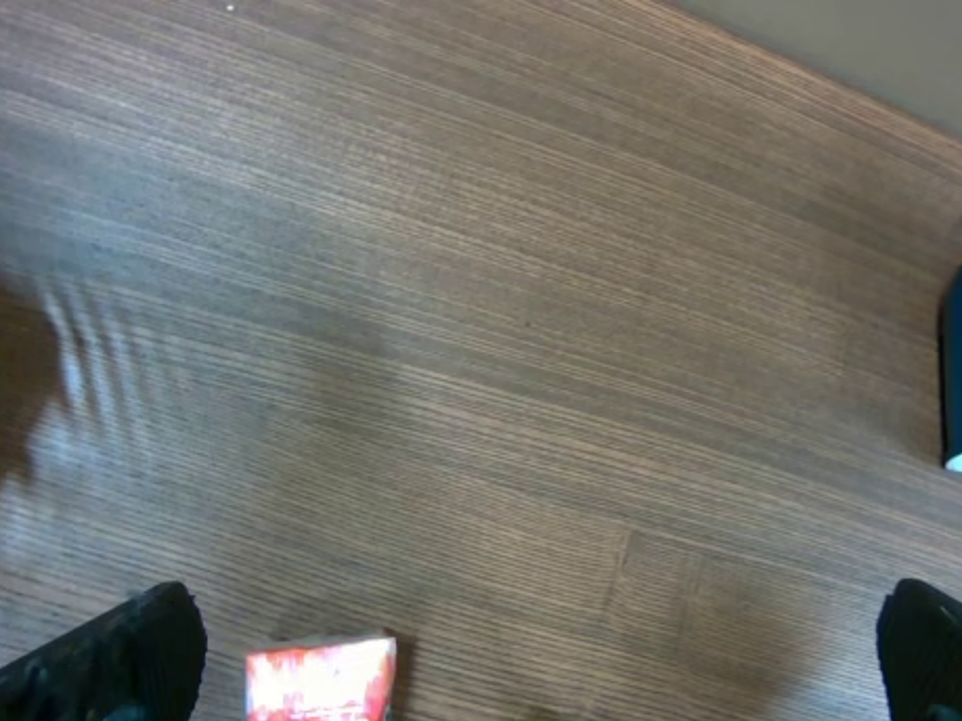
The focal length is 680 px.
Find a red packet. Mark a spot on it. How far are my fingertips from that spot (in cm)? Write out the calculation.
Where the fingertips would meet: at (537, 619), depth ~ 9.5 cm
Red packet: at (317, 684), depth ~ 23.7 cm
Forward = object depth - fingertip depth = 23.7 - 9.5 = 14.2 cm
Right of the fingertips ~ -7.8 cm
Down from the fingertips ~ 7.3 cm
Distance = sqrt(forward**2 + right**2 + down**2) = sqrt(14.2**2 + (-7.8)**2 + 7.3**2) = 17.8 cm
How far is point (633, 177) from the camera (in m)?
0.35
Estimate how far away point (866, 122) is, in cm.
39.4
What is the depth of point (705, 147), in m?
0.36
